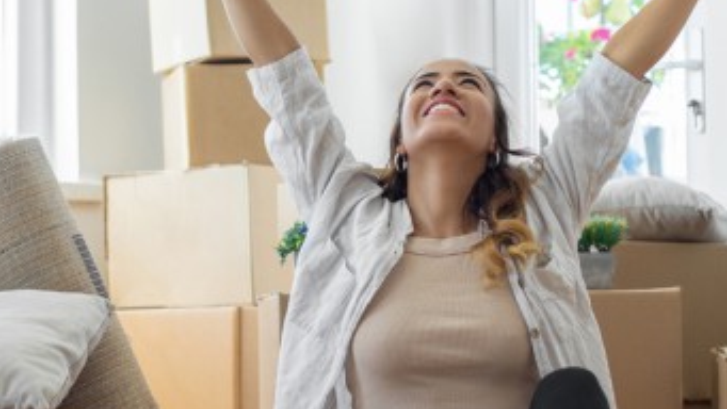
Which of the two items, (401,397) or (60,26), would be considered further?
(60,26)

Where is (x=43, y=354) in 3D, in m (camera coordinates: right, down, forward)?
(-0.46, 0.22, 2.42)

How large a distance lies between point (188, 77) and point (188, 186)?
273 mm

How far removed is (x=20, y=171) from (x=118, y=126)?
130 cm

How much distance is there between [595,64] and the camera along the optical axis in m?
2.31

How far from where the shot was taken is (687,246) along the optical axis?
3224 millimetres

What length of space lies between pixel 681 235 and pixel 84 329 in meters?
1.23

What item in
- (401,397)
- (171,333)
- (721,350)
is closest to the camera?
(401,397)

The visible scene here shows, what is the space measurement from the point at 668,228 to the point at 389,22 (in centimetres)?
115

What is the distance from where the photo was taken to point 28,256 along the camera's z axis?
9.07 ft

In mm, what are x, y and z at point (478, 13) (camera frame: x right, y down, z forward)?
(269, -447, 4000)

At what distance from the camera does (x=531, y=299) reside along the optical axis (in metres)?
2.24

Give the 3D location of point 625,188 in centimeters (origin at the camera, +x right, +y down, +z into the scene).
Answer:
(50, -3, 326)

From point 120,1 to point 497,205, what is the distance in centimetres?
199

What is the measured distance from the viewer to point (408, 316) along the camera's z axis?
2232 millimetres

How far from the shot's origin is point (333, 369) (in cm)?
224

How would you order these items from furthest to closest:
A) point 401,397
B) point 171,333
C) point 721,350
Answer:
point 171,333
point 721,350
point 401,397

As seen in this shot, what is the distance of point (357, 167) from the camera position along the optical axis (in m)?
2.41

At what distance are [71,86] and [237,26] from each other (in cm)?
170

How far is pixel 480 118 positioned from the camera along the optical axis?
232 centimetres

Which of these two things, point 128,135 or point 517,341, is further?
point 128,135

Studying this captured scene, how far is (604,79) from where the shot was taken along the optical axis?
2301 mm
